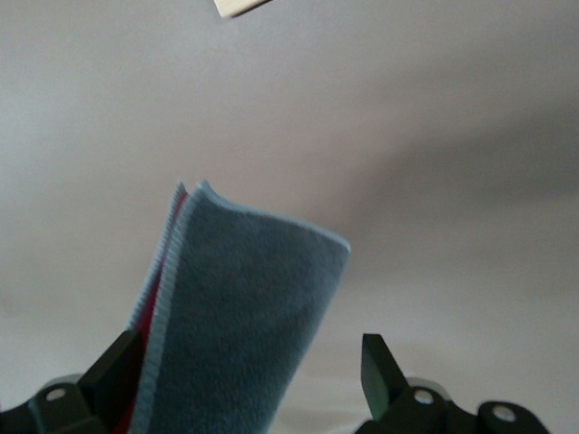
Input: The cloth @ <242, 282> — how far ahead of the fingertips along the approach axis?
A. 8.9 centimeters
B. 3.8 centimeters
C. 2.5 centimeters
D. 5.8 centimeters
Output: C
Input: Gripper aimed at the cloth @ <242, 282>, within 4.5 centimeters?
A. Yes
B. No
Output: A
